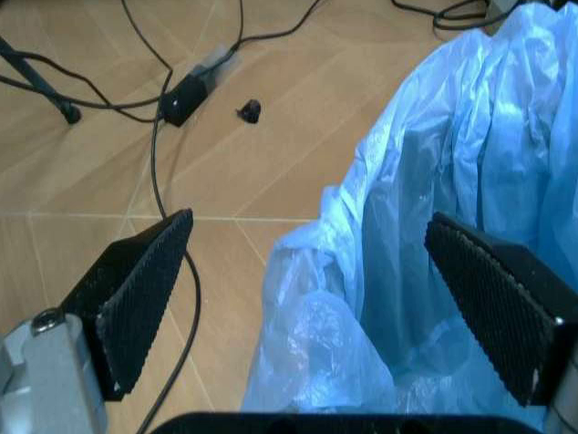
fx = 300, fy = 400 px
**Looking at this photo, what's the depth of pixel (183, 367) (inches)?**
~15.2 in

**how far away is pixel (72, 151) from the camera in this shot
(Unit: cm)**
~61.5 cm

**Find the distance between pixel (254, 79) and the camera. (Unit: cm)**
~66.7 cm

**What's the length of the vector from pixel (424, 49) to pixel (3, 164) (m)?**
~0.938 m

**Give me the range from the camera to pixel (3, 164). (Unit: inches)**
~24.3 in

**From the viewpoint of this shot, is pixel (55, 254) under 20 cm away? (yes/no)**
No

